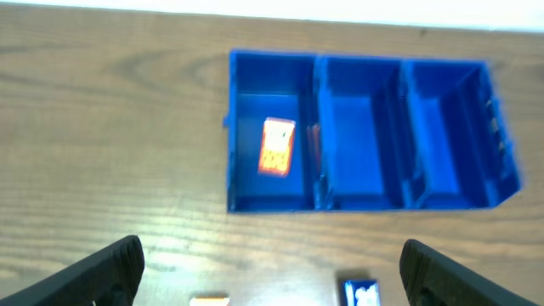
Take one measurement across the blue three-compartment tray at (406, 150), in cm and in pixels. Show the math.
Physical span ≈ 29.9 cm
Edges: (229, 130), (506, 130)
Span in the image = 506 - 229 = 277 px
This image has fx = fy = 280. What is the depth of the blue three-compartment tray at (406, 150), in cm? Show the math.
Depth = focal length * physical span / span in the image = 280 * 29.9 / 277 = 30.2 cm
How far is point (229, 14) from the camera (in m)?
0.409
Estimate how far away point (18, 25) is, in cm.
37.2
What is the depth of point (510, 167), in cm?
28.3
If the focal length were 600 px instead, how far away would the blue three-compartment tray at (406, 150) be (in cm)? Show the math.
Depth = focal length * physical span / span in the image = 600 * 29.9 / 277 = 64.8 cm
